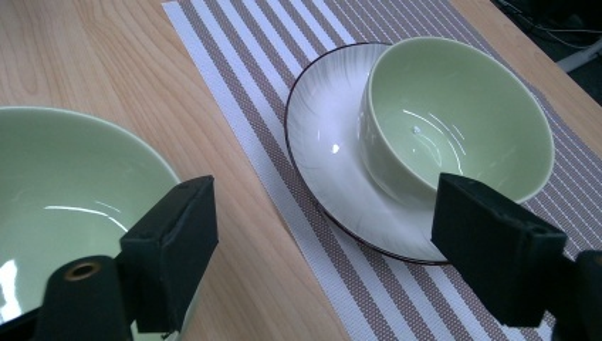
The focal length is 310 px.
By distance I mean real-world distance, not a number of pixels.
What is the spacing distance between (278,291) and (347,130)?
0.433 feet

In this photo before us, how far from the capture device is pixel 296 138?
0.697 feet

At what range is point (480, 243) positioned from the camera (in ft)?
0.254

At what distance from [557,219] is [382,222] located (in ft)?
0.538

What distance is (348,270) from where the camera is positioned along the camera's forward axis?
205 mm

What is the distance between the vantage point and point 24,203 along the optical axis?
0.155 metres

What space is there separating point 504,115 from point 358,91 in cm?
11.0

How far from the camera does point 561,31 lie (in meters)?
1.506

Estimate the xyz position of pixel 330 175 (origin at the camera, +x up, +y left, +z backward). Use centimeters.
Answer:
(-0.4, -2.1, -22.4)

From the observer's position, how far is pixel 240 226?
0.668 feet

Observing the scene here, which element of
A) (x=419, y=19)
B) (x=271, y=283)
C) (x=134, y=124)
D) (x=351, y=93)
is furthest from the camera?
(x=419, y=19)

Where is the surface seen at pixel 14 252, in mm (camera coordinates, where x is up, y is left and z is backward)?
(-41, 143, -154)

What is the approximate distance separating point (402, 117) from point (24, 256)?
25.6 centimetres

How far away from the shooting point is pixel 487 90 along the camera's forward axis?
22.2 cm

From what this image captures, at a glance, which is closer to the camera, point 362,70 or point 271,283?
point 271,283

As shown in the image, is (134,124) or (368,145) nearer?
(368,145)

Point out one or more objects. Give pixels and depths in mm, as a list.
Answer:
- placemat [234, 64]: 259 mm
- plated bowl [455, 121]: 242 mm

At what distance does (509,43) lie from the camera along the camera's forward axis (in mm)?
349
